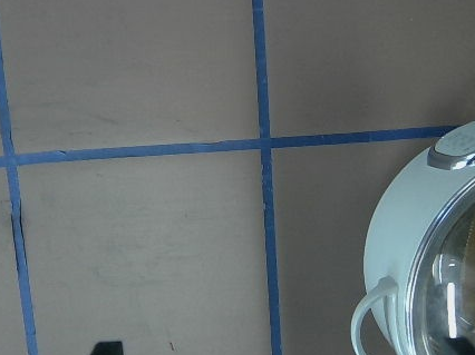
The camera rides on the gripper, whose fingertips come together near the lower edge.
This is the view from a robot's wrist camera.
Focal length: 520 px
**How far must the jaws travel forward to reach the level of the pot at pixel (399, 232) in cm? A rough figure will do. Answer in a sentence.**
I'd say 22 centimetres.

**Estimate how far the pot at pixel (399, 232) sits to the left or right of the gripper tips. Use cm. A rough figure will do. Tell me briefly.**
Looks like 11 centimetres to the right.

